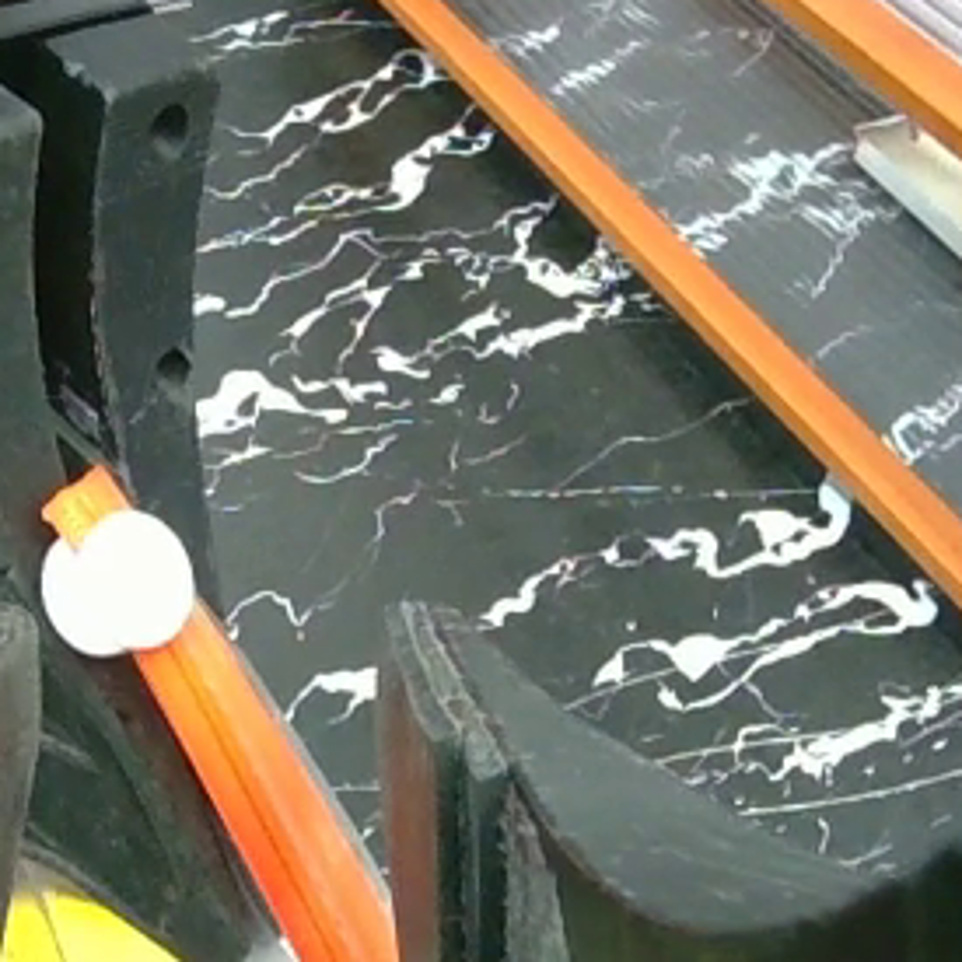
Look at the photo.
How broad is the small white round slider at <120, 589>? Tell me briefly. Just about 1.8 cm.
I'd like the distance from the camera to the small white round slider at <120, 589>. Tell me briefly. Approximately 16.2 cm.
